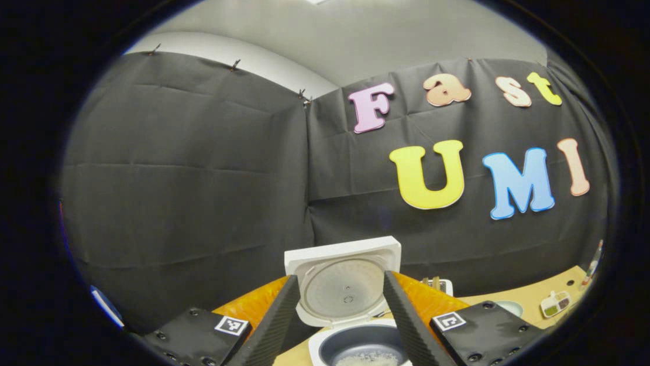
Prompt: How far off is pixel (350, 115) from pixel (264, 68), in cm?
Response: Looks like 152.6 centimetres.

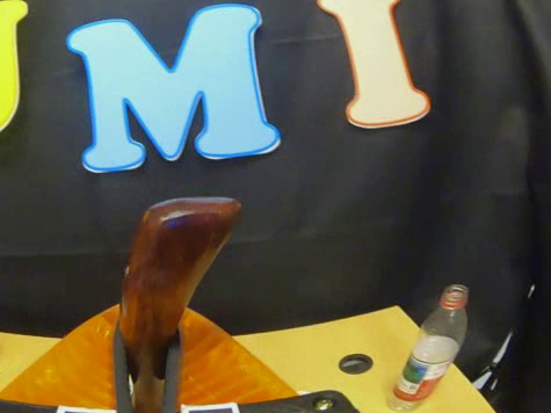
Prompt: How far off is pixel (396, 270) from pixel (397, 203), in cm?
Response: Looks like 15.6 centimetres.

